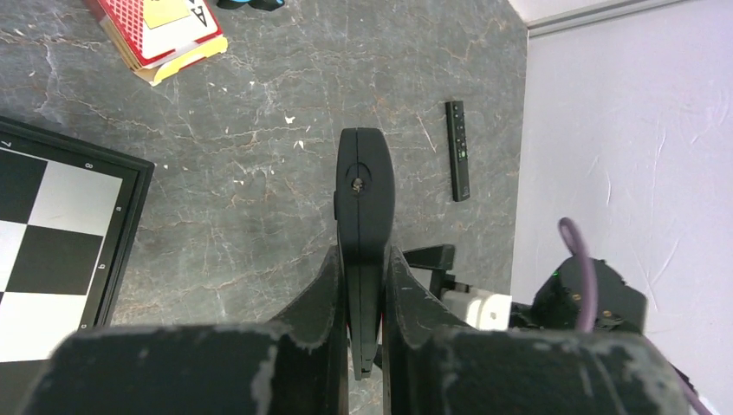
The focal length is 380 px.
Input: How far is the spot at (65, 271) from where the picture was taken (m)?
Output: Estimated at 0.210 m.
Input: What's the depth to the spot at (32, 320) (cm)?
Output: That's 20.1 cm.
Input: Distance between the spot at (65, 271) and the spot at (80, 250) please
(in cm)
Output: About 1.3 cm.
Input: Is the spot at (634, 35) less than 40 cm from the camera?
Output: no
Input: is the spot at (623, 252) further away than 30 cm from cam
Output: yes
